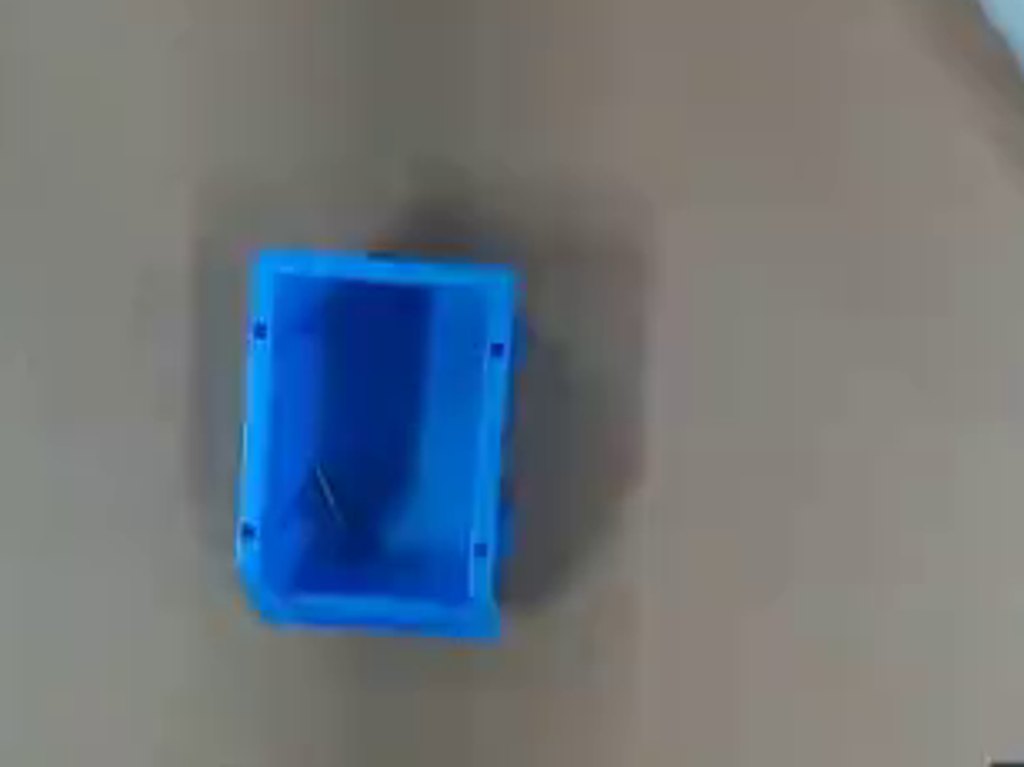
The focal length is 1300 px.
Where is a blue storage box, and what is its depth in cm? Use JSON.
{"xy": [378, 358], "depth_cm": 63.5}
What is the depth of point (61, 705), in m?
0.64
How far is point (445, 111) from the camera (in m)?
0.63
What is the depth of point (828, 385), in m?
0.64
